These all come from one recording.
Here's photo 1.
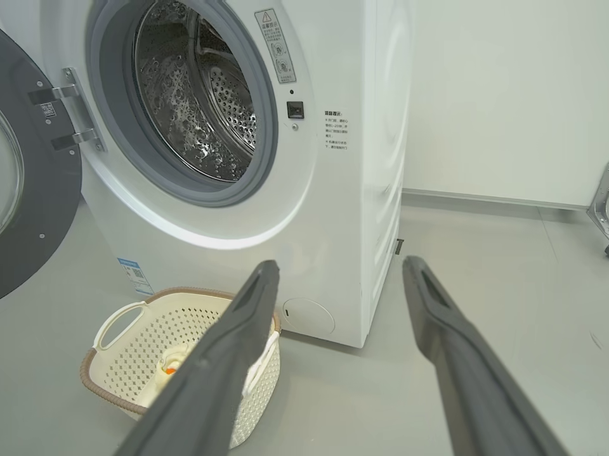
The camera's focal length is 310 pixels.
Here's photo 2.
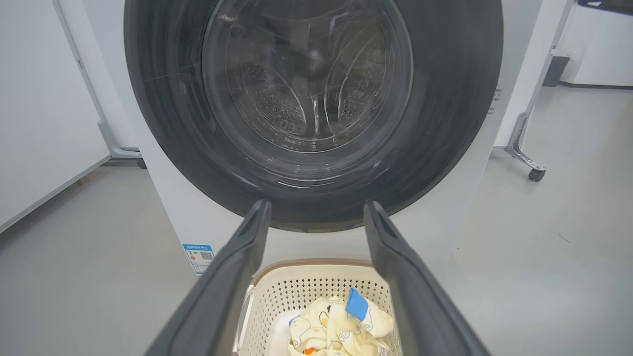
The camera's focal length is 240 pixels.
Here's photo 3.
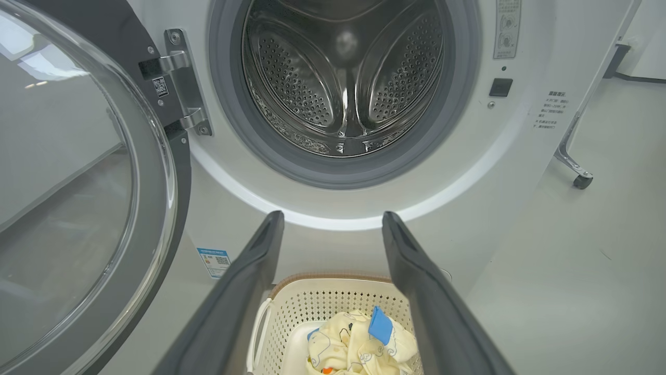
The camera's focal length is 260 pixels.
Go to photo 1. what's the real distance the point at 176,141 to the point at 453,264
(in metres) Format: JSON {"answer_m": 0.736}
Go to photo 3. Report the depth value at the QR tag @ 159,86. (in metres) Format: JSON {"answer_m": 0.283}
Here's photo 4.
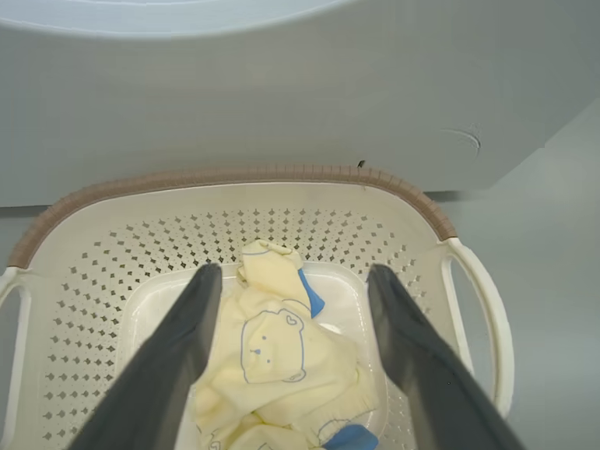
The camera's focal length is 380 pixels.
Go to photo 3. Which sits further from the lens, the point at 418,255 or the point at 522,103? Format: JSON {"answer": "point at 522,103"}
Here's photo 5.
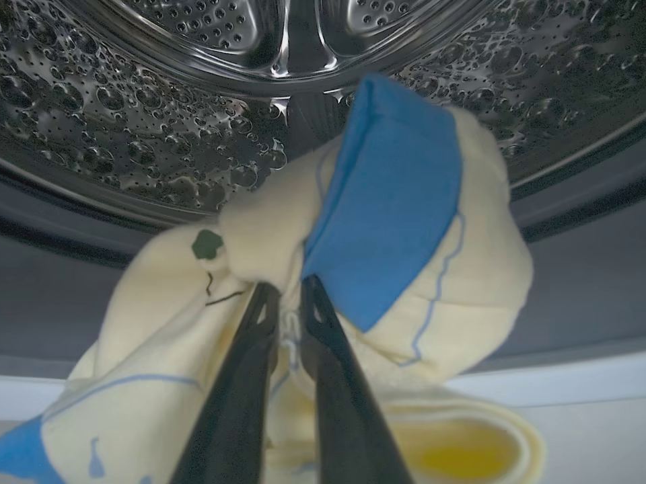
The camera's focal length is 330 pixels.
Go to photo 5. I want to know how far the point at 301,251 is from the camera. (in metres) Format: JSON {"answer_m": 0.096}
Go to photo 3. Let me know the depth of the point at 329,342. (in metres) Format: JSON {"answer_m": 0.426}
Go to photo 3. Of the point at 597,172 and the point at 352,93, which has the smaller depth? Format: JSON {"answer": "point at 352,93"}
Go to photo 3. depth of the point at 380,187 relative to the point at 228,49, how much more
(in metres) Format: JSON {"answer_m": 0.110}
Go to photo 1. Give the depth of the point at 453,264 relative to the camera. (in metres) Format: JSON {"answer_m": 0.831}
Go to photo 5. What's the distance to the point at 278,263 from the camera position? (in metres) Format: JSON {"answer_m": 0.094}
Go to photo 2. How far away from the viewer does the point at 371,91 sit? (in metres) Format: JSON {"answer_m": 0.380}
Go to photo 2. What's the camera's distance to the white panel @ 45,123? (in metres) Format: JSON {"answer_m": 0.809}
